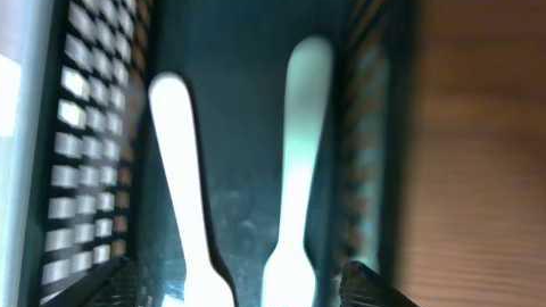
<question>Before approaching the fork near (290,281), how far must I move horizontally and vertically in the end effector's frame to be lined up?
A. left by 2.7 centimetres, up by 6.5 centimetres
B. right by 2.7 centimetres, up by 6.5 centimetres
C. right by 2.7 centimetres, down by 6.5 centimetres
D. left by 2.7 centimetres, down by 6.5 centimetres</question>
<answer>C</answer>
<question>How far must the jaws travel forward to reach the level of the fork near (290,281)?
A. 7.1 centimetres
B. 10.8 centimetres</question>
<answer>A</answer>
